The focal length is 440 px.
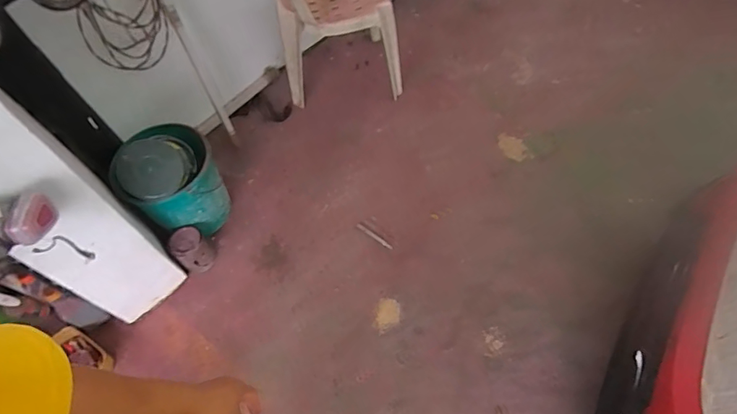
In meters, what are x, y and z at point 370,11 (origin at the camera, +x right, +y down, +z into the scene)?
(0.008, -0.684, 1.552)

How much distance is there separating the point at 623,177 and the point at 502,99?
1.795ft

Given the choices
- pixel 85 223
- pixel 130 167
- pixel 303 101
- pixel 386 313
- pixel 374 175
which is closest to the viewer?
pixel 85 223

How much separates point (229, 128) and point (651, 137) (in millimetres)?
1677

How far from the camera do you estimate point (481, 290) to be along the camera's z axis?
4.580ft

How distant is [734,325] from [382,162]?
1.137 meters

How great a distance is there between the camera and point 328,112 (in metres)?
1.816

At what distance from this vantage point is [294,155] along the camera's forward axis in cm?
171.7

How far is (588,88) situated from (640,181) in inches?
17.99

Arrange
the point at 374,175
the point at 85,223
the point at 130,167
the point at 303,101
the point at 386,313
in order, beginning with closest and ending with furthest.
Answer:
1. the point at 85,223
2. the point at 130,167
3. the point at 386,313
4. the point at 374,175
5. the point at 303,101

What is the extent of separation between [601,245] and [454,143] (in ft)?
2.057

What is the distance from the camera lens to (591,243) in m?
1.466

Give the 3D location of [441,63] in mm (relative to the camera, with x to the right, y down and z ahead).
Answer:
(318, -622, 1929)

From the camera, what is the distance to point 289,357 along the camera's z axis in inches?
51.85

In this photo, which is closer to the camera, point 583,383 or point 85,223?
point 85,223

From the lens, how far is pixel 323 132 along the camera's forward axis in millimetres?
1763

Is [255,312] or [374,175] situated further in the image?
[374,175]

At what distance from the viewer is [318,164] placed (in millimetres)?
1688

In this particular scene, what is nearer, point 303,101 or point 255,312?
point 255,312

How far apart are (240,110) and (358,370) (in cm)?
116.4

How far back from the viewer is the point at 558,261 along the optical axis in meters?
1.429

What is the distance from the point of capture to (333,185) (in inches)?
64.27

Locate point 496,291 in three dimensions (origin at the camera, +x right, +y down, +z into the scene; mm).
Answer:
(399, 264, 1389)
